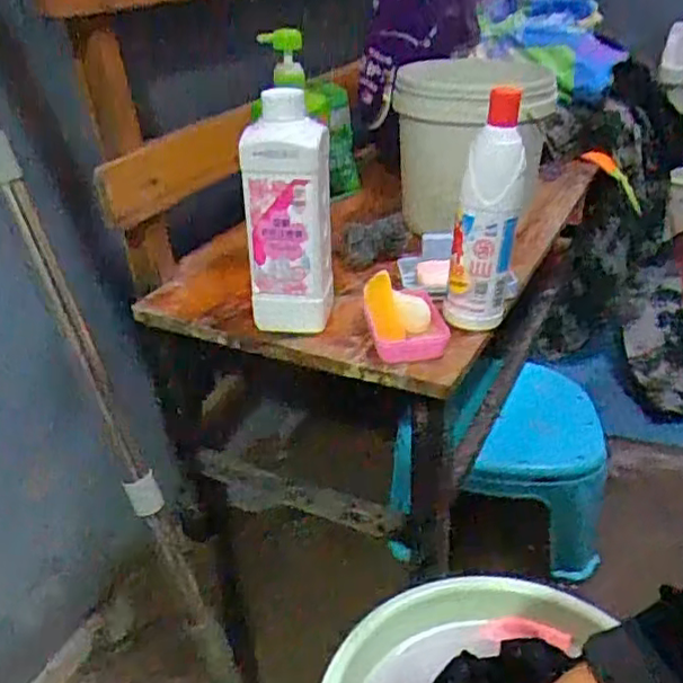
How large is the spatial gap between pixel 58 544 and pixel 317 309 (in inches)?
17.99

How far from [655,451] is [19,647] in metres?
1.046

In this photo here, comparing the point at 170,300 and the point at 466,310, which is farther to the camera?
the point at 170,300

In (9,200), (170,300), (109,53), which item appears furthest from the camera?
(170,300)

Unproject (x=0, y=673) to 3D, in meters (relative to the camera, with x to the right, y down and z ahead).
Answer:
(-0.404, 0.393, 0.849)

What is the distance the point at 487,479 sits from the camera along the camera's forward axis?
942mm

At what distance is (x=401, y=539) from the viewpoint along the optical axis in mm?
931

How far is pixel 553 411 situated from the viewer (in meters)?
1.031

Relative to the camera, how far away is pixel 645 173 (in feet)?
4.362

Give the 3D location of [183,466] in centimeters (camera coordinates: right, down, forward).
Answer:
(-21.4, 16.8, 96.6)

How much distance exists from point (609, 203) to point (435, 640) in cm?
84.5

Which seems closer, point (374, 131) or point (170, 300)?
point (170, 300)

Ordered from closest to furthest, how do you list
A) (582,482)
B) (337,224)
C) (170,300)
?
(170,300), (582,482), (337,224)

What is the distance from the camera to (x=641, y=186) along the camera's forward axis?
133.4 cm

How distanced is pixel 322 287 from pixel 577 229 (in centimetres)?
69.8

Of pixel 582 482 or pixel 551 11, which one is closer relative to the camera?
pixel 582 482

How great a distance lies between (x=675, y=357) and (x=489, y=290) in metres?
0.837

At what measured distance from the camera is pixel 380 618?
31.87 inches

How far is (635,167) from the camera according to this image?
1.312m

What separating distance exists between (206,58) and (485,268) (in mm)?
436

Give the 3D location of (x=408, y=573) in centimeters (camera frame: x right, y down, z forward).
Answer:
(8.8, 30.6, 94.5)

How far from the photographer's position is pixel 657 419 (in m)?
1.378

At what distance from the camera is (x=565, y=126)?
119.7cm
